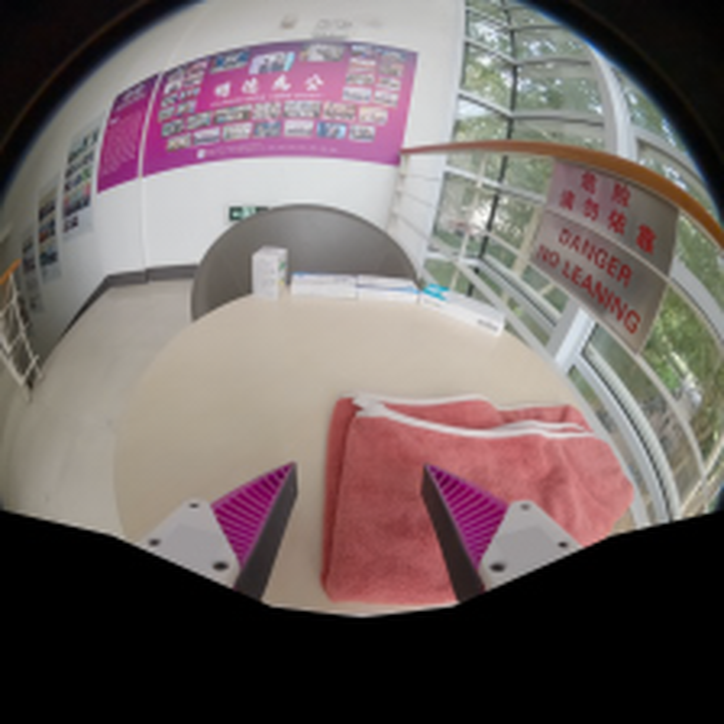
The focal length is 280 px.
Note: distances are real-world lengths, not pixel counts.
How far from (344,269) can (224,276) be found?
0.45 m

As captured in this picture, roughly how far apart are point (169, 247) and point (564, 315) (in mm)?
2999

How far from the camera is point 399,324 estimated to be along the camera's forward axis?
1.389 ft

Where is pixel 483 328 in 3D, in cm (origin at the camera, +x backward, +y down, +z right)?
(-45.7, -5.7, 20.9)

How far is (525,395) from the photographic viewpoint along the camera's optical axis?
1.092 ft

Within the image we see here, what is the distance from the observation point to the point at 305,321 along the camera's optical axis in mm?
394

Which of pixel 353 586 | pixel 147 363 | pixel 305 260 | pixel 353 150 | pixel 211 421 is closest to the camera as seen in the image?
pixel 353 586

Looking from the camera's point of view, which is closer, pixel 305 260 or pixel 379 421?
pixel 379 421

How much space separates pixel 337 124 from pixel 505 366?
210.1 cm

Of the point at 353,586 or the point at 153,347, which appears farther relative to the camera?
the point at 153,347

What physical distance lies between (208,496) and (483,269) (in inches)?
103.74

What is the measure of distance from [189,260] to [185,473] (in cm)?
251.2

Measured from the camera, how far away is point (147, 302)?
179.5 centimetres

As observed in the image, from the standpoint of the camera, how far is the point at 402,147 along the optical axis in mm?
1663

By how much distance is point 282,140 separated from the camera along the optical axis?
5.055 feet

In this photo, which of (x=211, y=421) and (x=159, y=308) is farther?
(x=159, y=308)

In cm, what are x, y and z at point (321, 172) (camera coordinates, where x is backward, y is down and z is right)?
(-176.6, -141.0, -30.6)

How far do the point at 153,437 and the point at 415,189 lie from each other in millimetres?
2254

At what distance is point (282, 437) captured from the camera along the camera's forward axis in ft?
0.79

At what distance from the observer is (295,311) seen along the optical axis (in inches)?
16.17

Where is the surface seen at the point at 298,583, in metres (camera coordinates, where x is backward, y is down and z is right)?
(-0.143, 0.151, -0.043)

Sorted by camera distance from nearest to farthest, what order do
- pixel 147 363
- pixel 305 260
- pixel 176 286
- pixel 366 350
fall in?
1. pixel 366 350
2. pixel 305 260
3. pixel 147 363
4. pixel 176 286

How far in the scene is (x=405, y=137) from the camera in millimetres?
1615
